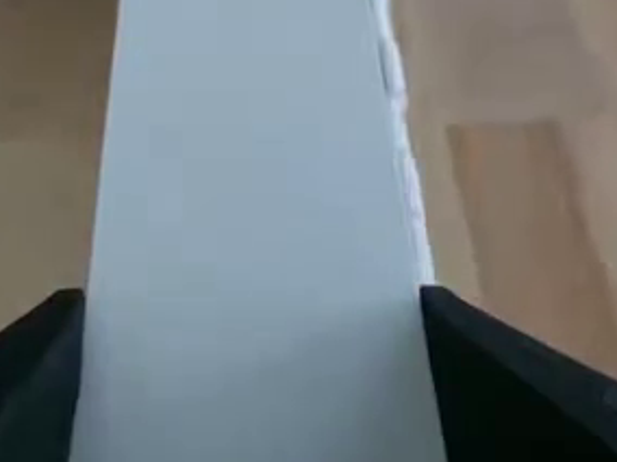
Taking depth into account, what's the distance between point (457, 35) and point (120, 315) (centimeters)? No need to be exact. 15 centimeters
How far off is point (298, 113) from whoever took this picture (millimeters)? 118 millimeters
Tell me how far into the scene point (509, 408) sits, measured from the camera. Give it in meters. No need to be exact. 0.08 meters
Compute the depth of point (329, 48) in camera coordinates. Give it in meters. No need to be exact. 0.13 meters
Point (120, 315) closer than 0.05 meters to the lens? no
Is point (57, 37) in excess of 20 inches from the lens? no
